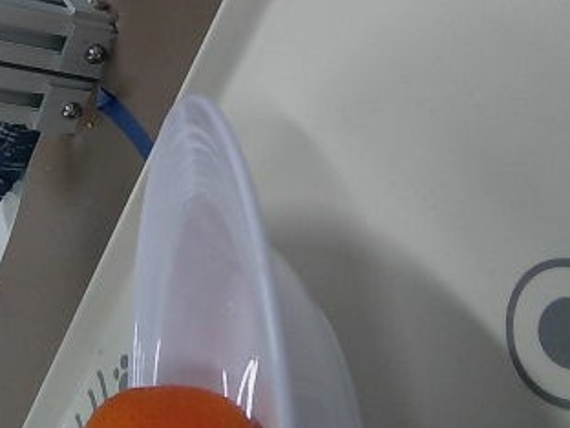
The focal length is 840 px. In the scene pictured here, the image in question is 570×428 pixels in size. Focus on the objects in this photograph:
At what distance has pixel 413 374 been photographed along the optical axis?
0.25 metres

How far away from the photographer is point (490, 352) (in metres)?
0.23

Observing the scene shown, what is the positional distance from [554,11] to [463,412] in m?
0.11

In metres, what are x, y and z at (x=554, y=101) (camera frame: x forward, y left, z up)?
(0.220, -0.069, 0.029)

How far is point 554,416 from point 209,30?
0.18m

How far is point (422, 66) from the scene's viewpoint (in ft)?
0.83

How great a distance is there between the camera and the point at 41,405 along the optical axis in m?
0.41

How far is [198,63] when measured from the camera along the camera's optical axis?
32.4 cm

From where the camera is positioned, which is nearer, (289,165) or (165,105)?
(289,165)

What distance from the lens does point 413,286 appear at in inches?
9.93

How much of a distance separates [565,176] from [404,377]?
0.08 metres

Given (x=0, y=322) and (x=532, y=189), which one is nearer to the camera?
(x=532, y=189)

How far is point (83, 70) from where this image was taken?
1.307ft

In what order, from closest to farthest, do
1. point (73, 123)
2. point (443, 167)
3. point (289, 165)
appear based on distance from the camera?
point (443, 167)
point (289, 165)
point (73, 123)

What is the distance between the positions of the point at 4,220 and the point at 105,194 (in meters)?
0.40

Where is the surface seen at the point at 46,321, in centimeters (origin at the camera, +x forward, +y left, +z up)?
(43.9, 12.4, -5.6)

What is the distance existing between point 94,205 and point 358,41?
0.604 ft

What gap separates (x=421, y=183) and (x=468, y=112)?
2.6 cm

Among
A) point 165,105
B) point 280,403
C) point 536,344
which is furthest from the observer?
point 165,105

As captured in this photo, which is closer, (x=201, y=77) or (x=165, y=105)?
(x=201, y=77)

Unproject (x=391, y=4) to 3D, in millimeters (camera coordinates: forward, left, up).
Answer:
(264, -34, 66)

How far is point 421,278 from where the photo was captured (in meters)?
0.25

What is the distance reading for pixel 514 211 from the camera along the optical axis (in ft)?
0.75
